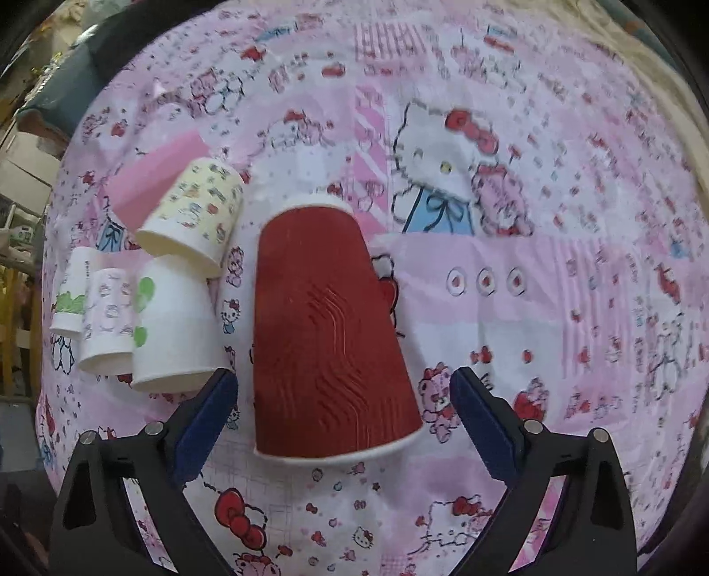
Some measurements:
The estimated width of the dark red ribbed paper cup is 68 mm.
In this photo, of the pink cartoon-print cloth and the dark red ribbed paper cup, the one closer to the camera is the dark red ribbed paper cup.
